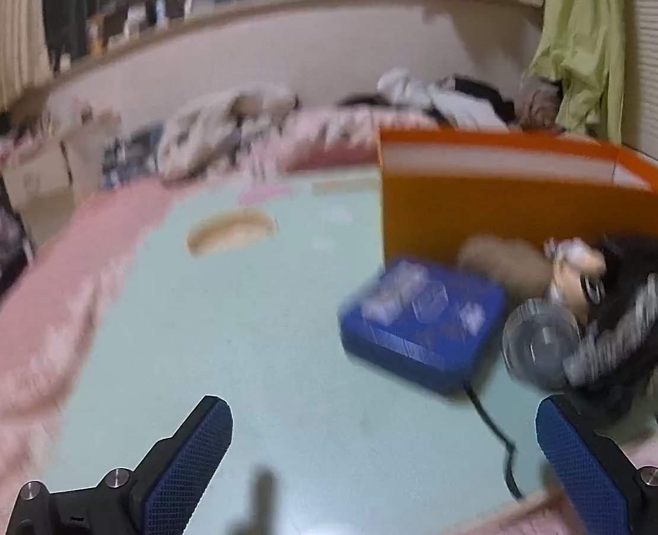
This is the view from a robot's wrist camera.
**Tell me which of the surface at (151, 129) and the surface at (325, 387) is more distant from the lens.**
the surface at (151, 129)

